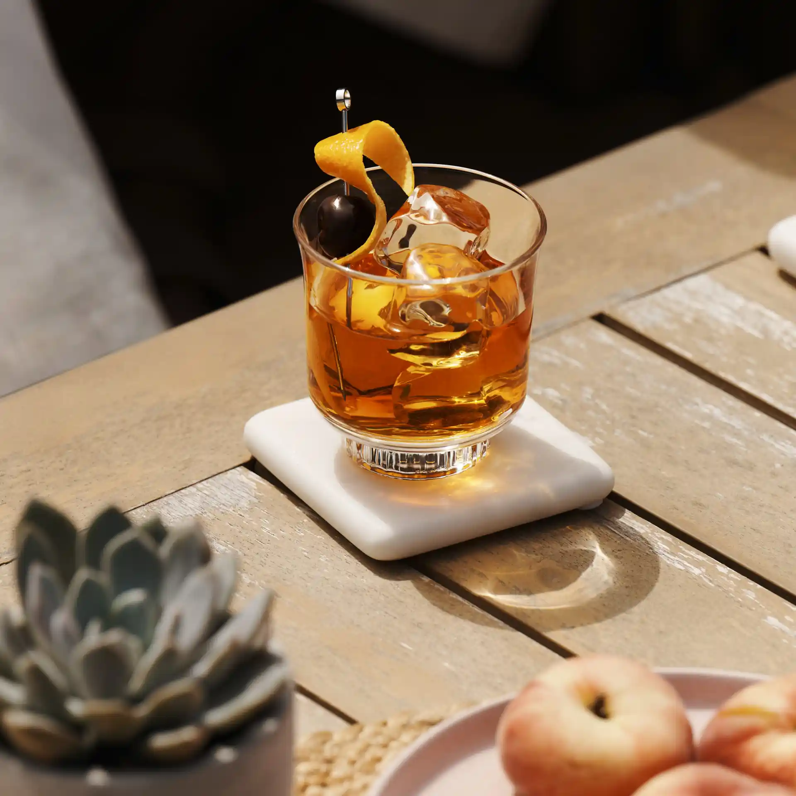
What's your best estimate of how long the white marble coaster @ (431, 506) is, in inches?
Roughly 5.1 in.
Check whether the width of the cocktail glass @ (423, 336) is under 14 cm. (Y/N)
Y.
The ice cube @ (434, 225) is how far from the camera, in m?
Roughly 0.656 m.
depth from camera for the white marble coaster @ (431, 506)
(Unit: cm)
Roughly 64.9 cm.
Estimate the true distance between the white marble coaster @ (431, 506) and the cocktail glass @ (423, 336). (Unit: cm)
Roughly 6.3 cm.
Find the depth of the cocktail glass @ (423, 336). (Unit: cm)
Roughly 62.6 cm.
